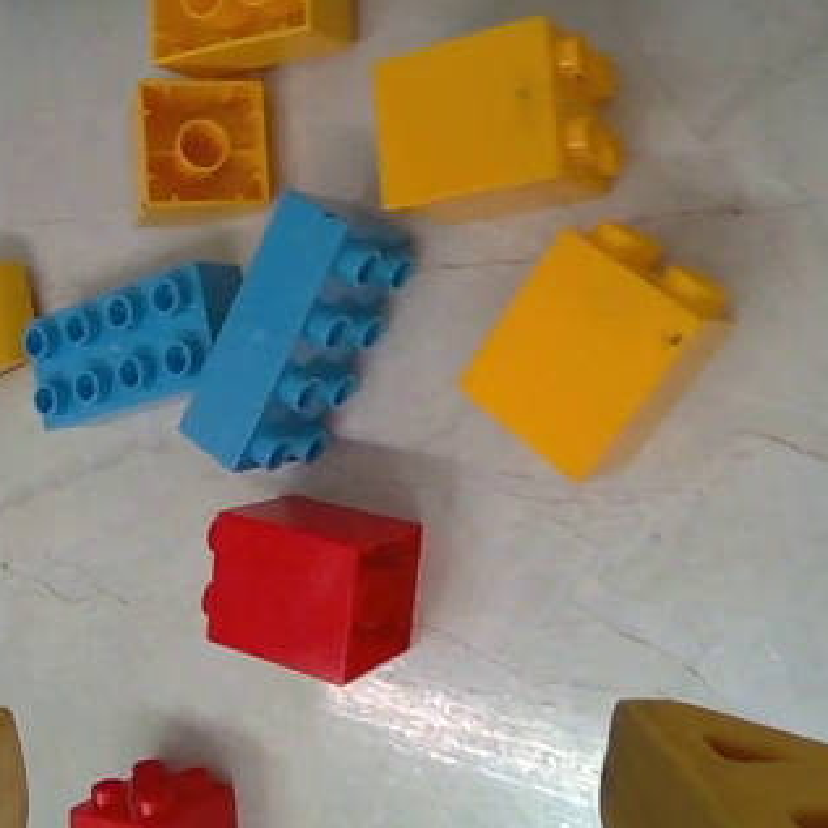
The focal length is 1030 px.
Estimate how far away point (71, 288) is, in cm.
30.8
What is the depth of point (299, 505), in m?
0.255
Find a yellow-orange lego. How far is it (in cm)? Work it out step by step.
Pixel: (599, 343)
Edge pixels: (527, 440), (660, 258)
Size in pixels = sqrt((660 - 527)^2 + (440 - 258)^2) = 225 px
True size: about 4.4 cm
Distance from the camera = focal length * true size / size in pixels = 1030 * 4.4 / 225 = 20.1 cm
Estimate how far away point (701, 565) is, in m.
0.211
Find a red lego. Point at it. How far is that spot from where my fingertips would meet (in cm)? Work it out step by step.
Where the fingertips would meet: pixel (309, 761), depth: about 9.3 cm
Red lego: pixel (314, 578), depth: about 22.6 cm
Ahead = object depth - fingertip depth = 22.6 - 9.3 = 13.3 cm
Right of the fingertips: about 0.3 cm
Down from the fingertips: about 1.0 cm
Total distance = sqrt(ahead^2 + right^2 + down^2) = sqrt(13.3^2 + 0.3^2 + 1.0^2) = 13.3 cm
